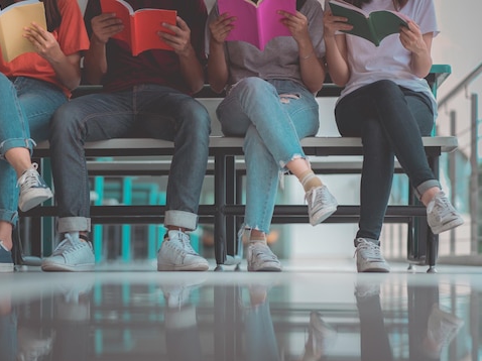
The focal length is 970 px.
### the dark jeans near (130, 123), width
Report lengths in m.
0.45

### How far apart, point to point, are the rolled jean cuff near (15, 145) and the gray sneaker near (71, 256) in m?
0.34

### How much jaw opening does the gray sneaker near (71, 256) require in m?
0.11

